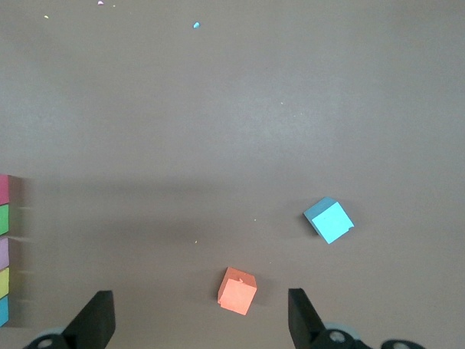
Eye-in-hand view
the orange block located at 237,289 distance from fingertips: 43.4 centimetres.
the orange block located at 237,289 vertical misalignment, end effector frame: Down by 18.8 centimetres.
